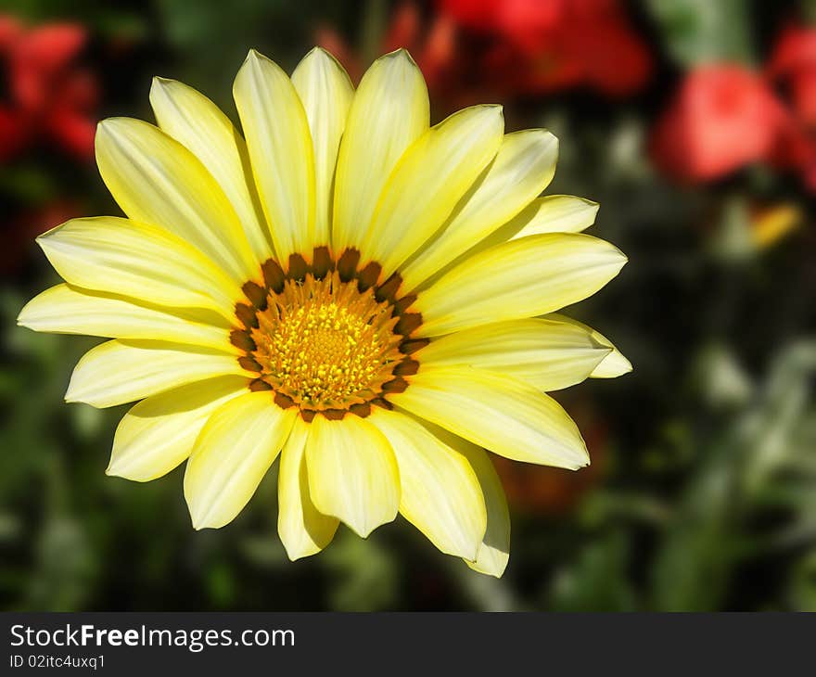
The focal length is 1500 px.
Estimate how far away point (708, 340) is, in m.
0.297
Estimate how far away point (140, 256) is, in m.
0.187
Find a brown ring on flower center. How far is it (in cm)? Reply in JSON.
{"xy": [326, 334], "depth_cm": 21.7}
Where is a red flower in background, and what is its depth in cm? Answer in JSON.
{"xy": [718, 123], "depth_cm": 29.4}
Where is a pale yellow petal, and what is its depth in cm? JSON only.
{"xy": [121, 319], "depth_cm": 18.5}
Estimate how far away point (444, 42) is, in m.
0.283
